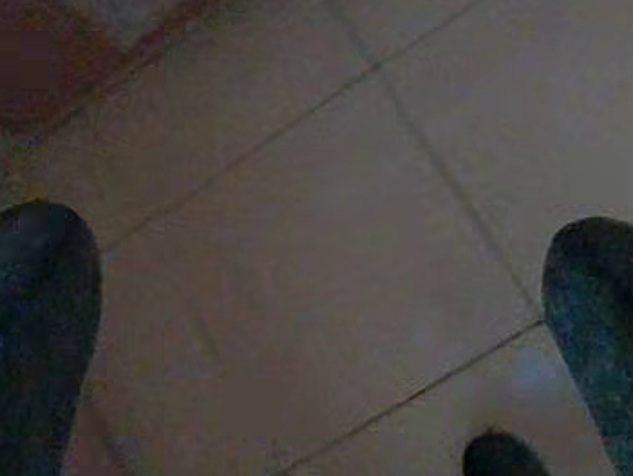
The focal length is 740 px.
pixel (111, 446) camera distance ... 0.738 m
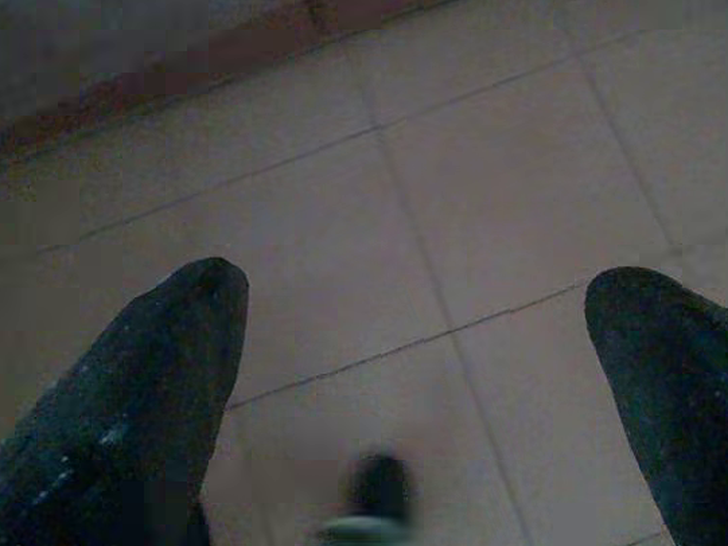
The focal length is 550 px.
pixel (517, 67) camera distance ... 0.743 m
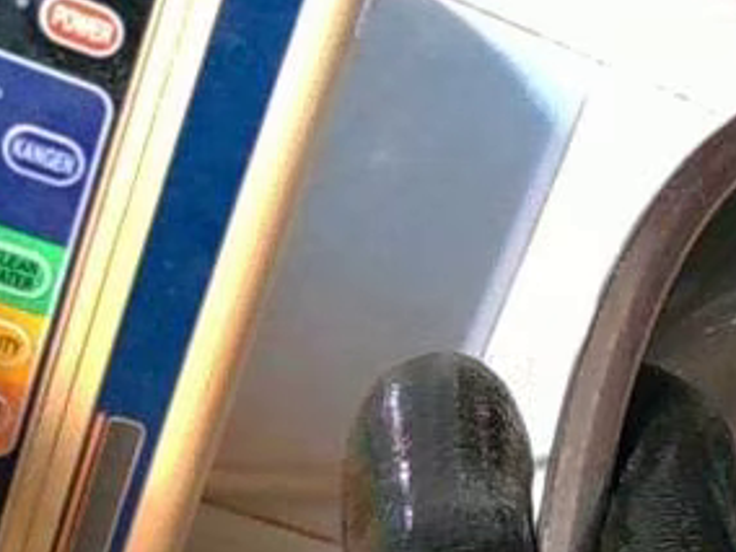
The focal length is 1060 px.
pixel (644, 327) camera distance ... 0.090 m
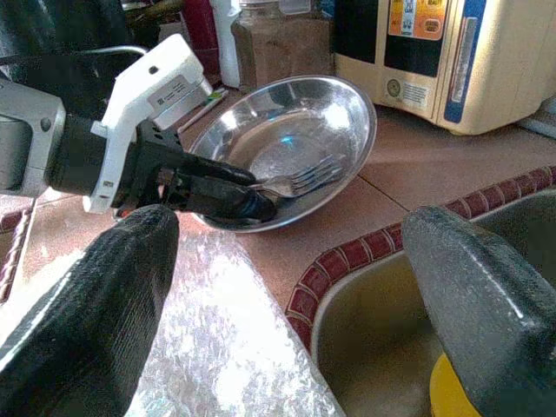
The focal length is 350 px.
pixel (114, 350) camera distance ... 0.060 m
